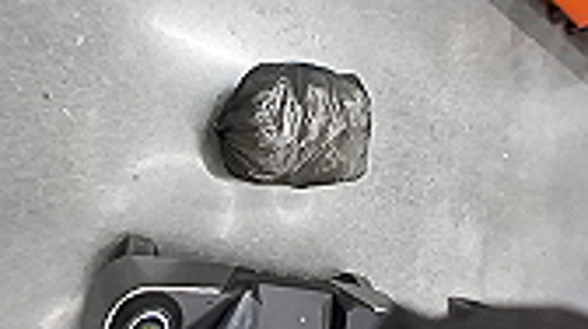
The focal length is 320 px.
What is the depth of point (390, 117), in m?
1.07
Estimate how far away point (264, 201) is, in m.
0.84
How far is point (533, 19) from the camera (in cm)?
151.8
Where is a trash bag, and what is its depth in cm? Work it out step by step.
Location: (292, 127)
Endpoints: (218, 126), (369, 126)
Size in the image = 369 - 218 = 151 px
Physical size ~ 31.8 cm
Depth = focal length * physical size / size in the image = 320 * 31.8 / 151 = 67.4 cm
